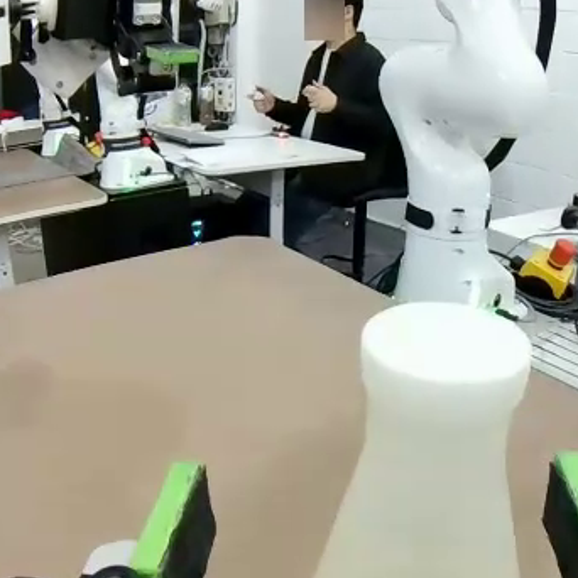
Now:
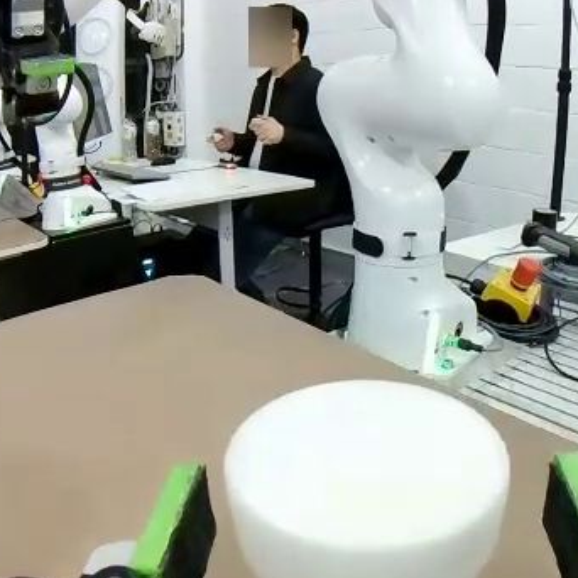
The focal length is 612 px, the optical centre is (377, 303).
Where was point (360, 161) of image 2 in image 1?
[417, 141]
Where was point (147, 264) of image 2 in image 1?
[196, 225]
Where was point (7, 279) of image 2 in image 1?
[56, 234]
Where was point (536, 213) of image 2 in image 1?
[577, 198]
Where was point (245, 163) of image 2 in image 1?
[297, 132]
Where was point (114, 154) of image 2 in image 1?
[168, 118]
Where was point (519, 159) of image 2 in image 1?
[564, 143]
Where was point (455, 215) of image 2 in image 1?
[500, 195]
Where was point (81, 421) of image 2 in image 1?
[166, 357]
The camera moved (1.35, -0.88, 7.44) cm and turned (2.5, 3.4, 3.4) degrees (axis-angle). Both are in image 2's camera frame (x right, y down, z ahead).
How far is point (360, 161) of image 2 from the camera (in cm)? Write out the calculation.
In image 1: (417, 141)
Lens distortion: small
With the camera's turn undone = (417, 141) rotated by (-2.5, -3.4, -3.4) degrees = (372, 169)
Disparity in x = 372 - 360 = 12 px
Pixels from centre = 372 - 377 = -5 px
Depth = (focal length × move right - pixels from centre × move ahead) / disparity = (612 × 1.35 - (-5) × 7.44) / 12 = (826.2 - (-37.2)) / 12 = 863.4 / 12 = 72.0 cm
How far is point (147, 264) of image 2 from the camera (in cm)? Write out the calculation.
In image 1: (196, 225)
Lens distortion: too large to triangulate
Estimated depth ≈ 221.7 cm
